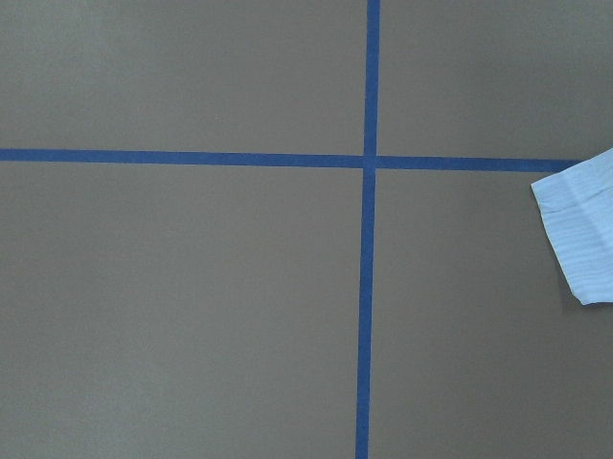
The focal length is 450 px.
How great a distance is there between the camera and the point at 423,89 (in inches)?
13.72

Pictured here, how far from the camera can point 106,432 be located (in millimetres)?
360

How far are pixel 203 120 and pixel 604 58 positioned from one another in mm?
316

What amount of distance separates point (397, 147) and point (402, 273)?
9.9cm

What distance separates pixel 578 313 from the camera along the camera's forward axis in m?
0.343

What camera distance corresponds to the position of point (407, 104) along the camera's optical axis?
0.349 meters

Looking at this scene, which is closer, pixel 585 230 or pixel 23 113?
pixel 585 230

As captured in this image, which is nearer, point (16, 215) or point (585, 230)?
point (585, 230)

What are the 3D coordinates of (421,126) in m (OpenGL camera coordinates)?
(0.090, 0.083, -0.348)

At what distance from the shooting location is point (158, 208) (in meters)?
0.358

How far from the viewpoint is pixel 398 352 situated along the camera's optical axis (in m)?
0.349

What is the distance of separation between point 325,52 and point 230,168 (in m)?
0.119

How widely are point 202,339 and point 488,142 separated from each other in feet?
0.896

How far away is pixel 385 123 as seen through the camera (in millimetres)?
350

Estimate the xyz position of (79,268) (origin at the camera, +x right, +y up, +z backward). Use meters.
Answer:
(-0.184, -0.029, -0.361)

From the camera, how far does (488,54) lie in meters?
0.346

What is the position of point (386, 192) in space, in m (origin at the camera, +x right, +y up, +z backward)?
(0.062, 0.031, -0.350)

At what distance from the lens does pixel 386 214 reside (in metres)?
0.350

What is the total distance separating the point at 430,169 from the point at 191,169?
7.46 inches

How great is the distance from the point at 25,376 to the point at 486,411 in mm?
371
